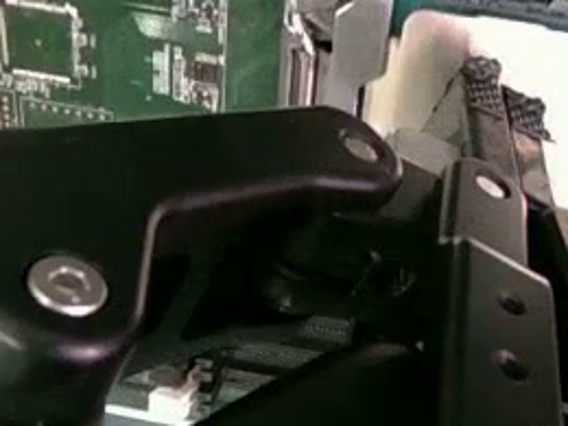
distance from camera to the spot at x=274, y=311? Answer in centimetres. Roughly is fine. Roughly 11 centimetres.
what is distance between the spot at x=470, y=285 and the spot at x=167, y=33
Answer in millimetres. Roughly 105 millimetres.
